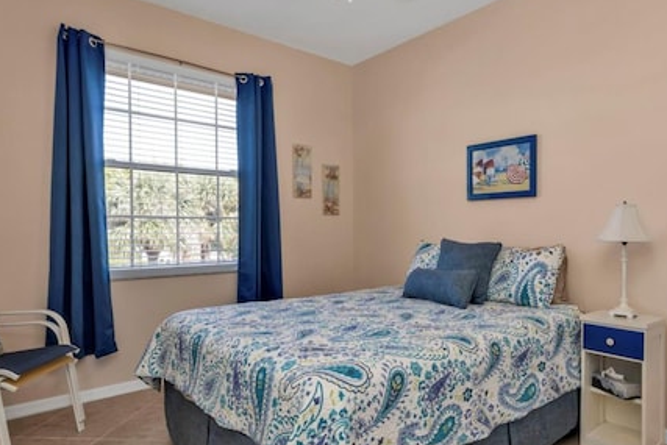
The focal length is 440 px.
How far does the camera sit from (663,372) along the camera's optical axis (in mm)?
2112

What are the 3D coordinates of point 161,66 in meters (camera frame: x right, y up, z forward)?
(-1.26, 1.17, 3.58)

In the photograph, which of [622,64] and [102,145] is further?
[102,145]

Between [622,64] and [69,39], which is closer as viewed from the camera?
[622,64]

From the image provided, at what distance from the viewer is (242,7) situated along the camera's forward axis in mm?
3469

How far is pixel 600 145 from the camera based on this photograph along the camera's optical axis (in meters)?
2.51

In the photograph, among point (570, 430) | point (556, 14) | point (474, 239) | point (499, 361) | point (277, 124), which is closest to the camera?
point (499, 361)

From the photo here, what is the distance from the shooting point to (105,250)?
126 inches

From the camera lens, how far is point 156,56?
11.5 ft

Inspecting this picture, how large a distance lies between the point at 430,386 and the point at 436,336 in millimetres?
319

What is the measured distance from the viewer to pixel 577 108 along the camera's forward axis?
264 centimetres

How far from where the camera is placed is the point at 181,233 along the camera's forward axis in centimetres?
369

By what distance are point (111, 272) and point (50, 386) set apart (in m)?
0.81

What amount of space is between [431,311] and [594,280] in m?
1.06

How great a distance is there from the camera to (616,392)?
206cm

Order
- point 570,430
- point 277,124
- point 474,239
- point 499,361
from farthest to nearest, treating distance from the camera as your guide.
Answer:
point 277,124 > point 474,239 > point 570,430 > point 499,361

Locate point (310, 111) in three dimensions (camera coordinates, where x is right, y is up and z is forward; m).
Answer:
(-0.19, 1.04, 4.29)

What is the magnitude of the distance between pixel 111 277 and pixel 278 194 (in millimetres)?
1429

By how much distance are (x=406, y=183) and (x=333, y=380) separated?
274 centimetres

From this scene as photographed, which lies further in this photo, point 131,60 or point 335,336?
point 131,60

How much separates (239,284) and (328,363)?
7.74 feet

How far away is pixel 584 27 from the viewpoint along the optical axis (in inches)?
103

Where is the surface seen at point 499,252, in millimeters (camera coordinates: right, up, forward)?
(1120, -201, 2830)
